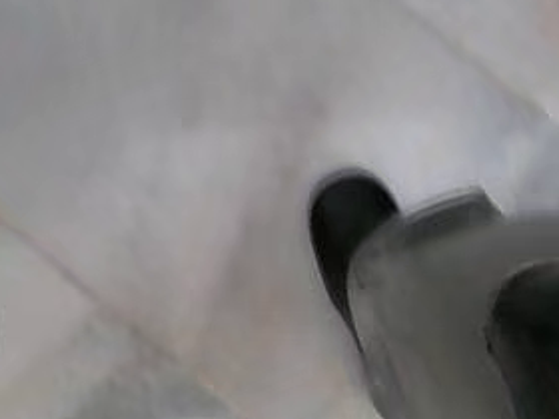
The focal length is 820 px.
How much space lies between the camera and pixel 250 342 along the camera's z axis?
0.611m

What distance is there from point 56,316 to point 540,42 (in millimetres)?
412

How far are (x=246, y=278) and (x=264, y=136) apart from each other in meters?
0.107

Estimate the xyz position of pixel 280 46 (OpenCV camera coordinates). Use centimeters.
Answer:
(0.0, -12.0, 61.5)

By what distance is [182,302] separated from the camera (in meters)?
0.611

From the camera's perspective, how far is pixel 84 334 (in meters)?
0.612

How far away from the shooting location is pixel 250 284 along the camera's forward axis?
0.611 meters

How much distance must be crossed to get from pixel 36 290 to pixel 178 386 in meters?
0.133

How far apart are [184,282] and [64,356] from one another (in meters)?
0.111

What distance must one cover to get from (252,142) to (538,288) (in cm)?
51.0

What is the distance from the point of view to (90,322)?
2.007 feet

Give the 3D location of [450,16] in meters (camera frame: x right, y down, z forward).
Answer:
(0.123, -0.140, 0.617)

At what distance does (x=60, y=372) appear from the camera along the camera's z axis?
0.612 meters

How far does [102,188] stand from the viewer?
0.613m

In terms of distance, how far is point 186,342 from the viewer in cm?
61.1

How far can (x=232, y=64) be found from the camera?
61.4cm

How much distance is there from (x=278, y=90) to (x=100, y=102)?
5.31 inches

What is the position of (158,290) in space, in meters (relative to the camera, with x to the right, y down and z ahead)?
(-0.092, 0.062, 0.612)
